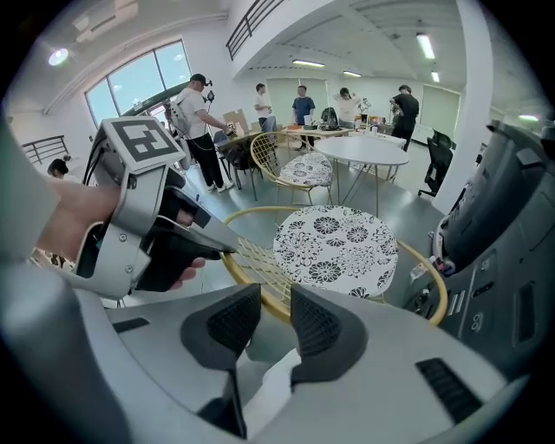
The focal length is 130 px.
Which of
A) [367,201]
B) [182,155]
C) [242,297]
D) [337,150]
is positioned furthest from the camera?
[367,201]

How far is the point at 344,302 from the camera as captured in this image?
6.9 centimetres

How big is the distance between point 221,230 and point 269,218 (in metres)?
1.191

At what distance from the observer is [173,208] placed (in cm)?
10.2

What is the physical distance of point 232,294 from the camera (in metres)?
0.081

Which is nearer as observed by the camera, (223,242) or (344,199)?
(223,242)

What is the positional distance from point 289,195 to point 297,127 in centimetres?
202.0

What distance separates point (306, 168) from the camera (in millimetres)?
868

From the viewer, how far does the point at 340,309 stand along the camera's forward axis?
0.062 metres

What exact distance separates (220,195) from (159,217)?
1983mm

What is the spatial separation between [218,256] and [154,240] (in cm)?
7.9

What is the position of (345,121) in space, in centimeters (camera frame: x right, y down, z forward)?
(126.9, -187.0, 193.4)

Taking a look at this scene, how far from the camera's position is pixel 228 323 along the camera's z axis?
0.067 meters

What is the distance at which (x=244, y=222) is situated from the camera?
1350 mm

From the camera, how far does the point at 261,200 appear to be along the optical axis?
5.131 ft

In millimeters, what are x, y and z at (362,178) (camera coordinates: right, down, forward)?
(1155, -595, 1546)

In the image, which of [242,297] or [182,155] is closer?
[242,297]
